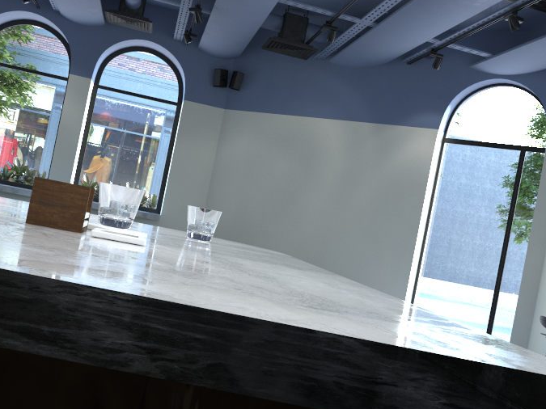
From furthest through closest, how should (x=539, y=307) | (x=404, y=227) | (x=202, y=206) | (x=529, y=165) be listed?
(x=202, y=206) > (x=404, y=227) > (x=529, y=165) > (x=539, y=307)

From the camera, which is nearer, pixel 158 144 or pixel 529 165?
pixel 529 165

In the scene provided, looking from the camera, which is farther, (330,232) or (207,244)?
(330,232)

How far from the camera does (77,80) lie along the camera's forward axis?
1006 cm

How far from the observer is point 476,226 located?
8.35m

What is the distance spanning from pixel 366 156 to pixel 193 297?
835cm

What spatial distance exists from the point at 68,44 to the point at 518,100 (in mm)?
6325

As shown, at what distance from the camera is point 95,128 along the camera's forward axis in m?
10.6

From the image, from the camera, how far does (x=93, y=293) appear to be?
4.10ft

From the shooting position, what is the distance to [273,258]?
207 centimetres

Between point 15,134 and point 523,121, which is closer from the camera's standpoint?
point 523,121

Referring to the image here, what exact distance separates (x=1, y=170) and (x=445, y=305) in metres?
6.44

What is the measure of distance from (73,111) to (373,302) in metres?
9.44

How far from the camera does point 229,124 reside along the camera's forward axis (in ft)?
33.9

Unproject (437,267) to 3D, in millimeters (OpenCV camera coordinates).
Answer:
(1974, 764, 8547)

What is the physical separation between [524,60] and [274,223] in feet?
12.7

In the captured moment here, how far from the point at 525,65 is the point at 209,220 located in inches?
250

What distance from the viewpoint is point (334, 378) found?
2.98 ft

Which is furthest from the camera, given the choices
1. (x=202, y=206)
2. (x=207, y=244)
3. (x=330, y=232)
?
(x=202, y=206)

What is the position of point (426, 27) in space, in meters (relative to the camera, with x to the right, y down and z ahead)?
(1.52, -1.75, 7.05)

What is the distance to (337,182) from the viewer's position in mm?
9224

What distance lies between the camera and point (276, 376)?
0.86 m

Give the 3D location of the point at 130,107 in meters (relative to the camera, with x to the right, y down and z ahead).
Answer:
(-2.10, -1.44, 10.69)
